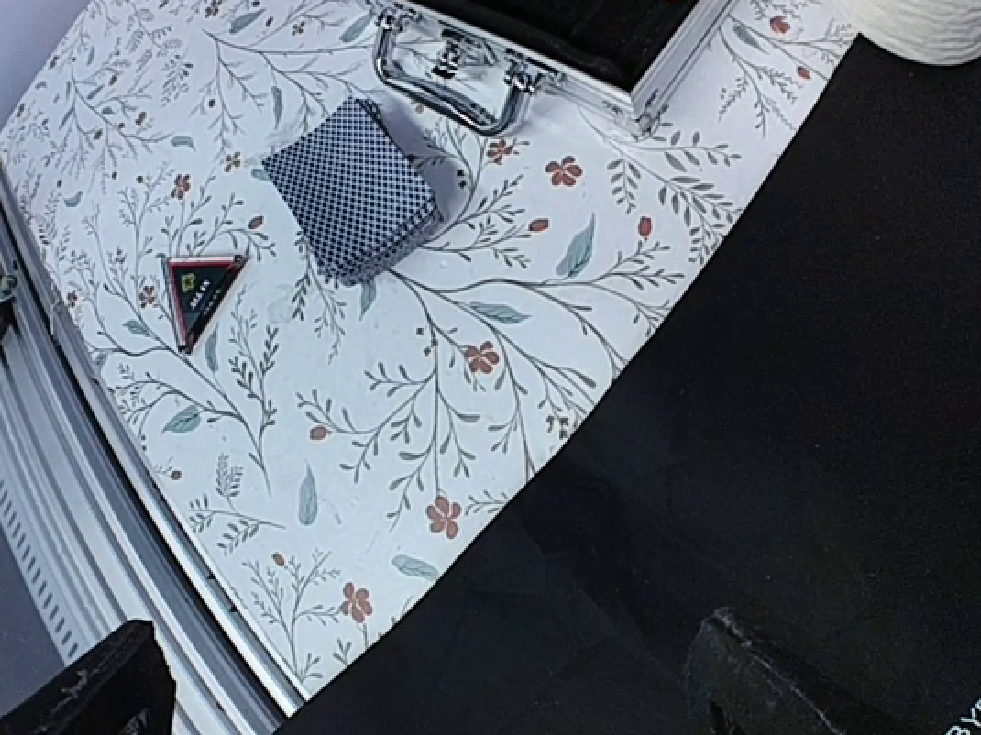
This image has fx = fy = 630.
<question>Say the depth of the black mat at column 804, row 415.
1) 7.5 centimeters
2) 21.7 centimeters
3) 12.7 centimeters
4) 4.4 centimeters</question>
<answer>2</answer>
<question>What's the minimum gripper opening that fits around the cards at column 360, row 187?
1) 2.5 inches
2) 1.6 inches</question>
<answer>1</answer>
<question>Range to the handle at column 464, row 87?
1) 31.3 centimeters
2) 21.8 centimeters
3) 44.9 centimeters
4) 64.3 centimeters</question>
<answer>1</answer>
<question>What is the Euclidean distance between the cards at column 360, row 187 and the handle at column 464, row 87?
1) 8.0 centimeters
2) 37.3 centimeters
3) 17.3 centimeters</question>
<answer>1</answer>
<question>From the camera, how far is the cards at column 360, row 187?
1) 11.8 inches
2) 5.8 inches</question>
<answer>1</answer>
